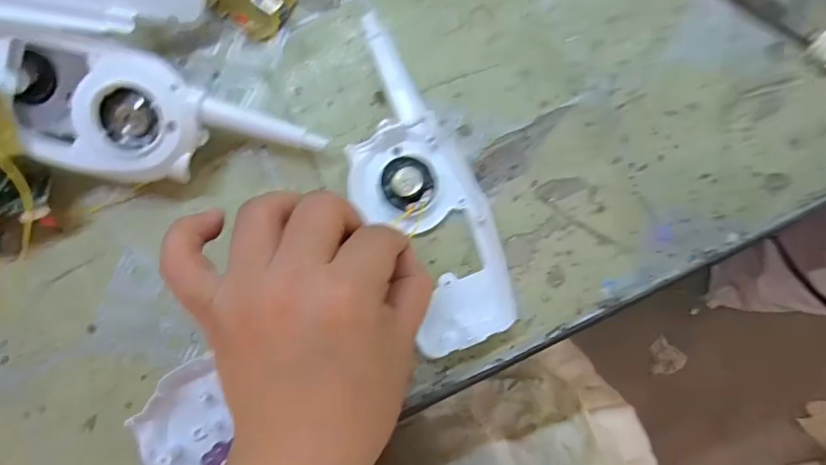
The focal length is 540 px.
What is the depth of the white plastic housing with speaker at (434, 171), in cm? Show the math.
Opposite edges: (361, 18), (507, 330)
Real size ≈ 16.9 cm
Size in the image = √((507 − 361)² + (330 − 18)²) = 344 px
Depth = focal length × real size / size in the image = 540 × 16.9 / 344 = 26.5 cm
